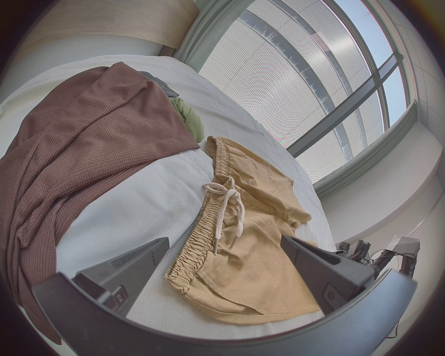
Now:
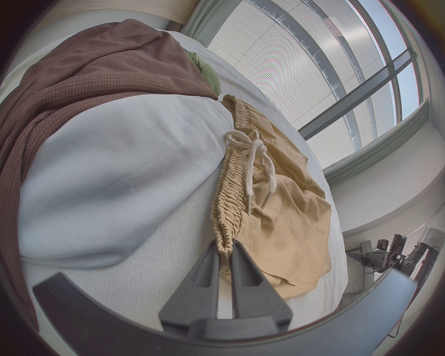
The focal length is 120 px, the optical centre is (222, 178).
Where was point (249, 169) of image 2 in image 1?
[220, 216]
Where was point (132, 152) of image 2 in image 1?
[132, 224]
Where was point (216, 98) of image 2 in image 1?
[198, 147]
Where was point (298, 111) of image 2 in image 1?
[288, 128]
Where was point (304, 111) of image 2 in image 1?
[294, 127]
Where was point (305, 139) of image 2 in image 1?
[295, 156]
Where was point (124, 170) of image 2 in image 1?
[129, 236]
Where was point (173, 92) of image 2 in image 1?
[157, 158]
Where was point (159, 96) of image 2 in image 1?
[145, 171]
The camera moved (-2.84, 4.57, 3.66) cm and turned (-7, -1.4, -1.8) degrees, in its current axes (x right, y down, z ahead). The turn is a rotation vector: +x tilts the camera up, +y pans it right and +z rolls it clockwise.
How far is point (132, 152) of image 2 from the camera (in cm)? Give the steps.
In image 1: (132, 224)
Lens distortion: too large to triangulate
Depth by eye: about 6.2 cm
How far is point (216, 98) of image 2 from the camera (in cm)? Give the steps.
In image 1: (198, 147)
Lens distortion: too large to triangulate
Depth by eye: about 17.6 cm
